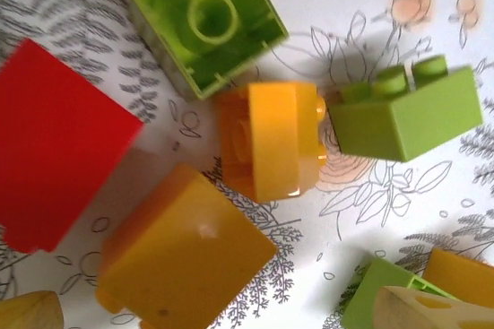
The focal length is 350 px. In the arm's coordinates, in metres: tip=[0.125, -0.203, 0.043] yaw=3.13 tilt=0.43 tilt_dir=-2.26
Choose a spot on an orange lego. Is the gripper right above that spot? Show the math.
Orange lego: at (185, 262)
Going straight down, the gripper lands at: (216, 304)
Offset right in the image ≈ -0.008 m
Offset up in the image ≈ 0.013 m
Image right, in the arm's axes = (cos(yaw), sin(yaw)) = (cos(3.13), sin(3.13)) = (-1.000, 0.012)
Image up, in the arm's axes = (-sin(yaw), cos(yaw)) = (-0.012, -1.000)
Move = offset right × image right + offset up × image up = -0.008 × (-1.000, 0.012) + 0.013 × (-0.012, -1.000) = (0.008, -0.013) m
New position = tip + move = (0.125, -0.203) + (0.008, -0.013) = (0.133, -0.216) m
Length of the move = √(0.008² + (-0.013)²) = 0.015 m
Lined up (within 0.02 m)? 0.015 < 0.02, so yes
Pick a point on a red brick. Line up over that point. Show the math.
Red brick: at (32, 145)
Going straight down, the gripper lands at: (216, 304)
Offset right in the image ≈ -0.043 m
Offset up in the image ≈ 0.044 m
Image right, in the arm's axes = (cos(yaw), sin(yaw)) = (cos(3.13), sin(3.13)) = (-1.000, 0.012)
Image up, in the arm's axes = (-sin(yaw), cos(yaw)) = (-0.012, -1.000)
Move = offset right × image right + offset up × image up = -0.043 × (-1.000, 0.012) + 0.044 × (-0.012, -1.000) = (0.042, -0.045) m
New position = tip + move = (0.125, -0.203) + (0.042, -0.045) = (0.167, -0.248) m
Length of the move = √(0.042² + (-0.045)²) = 0.062 m
Lined up before moving (within 0.02 m)? 0.062 ≥ 0.02, so no
